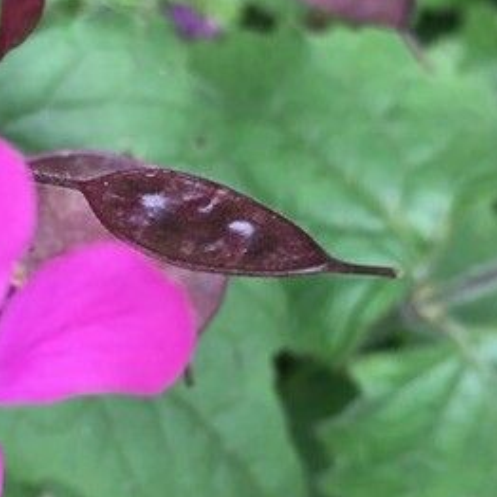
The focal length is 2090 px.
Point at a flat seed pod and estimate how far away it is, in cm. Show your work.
Pixel: (207, 224)
Opposite edges: (78, 186), (393, 274)
Apparent span = sqrt((393 - 78)^2 + (274 - 186)^2) = 327 px
True span ≈ 3.0 cm
Distance from the camera = focal length * true span / apparent span = 2090 * 3.0 / 327 = 19.2 cm
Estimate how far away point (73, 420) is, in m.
0.291
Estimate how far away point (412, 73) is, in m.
0.336
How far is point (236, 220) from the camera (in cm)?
19.4
